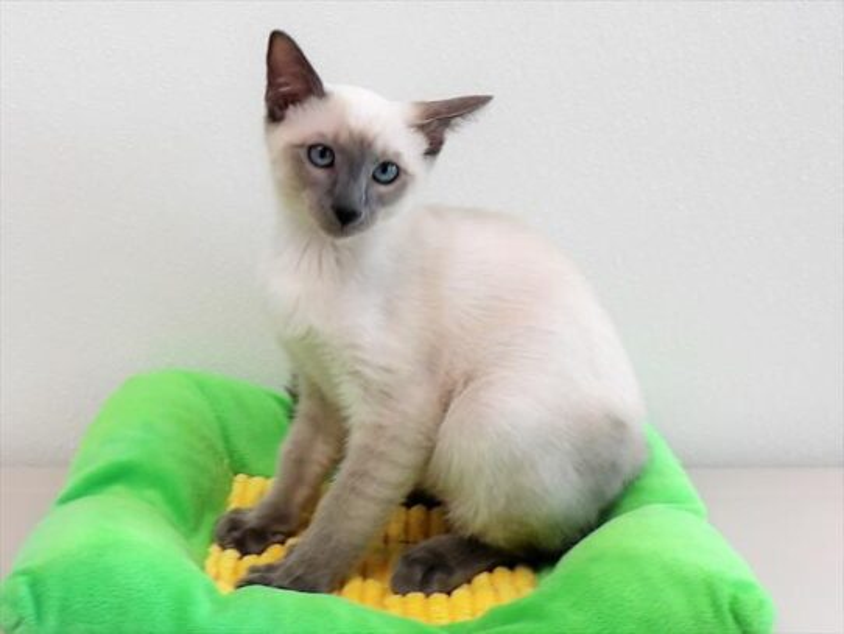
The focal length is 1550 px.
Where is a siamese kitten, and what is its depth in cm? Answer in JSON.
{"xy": [422, 354], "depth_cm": 84.0}
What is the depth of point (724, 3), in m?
0.975
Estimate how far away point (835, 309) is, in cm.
103.9
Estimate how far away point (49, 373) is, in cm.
102.1
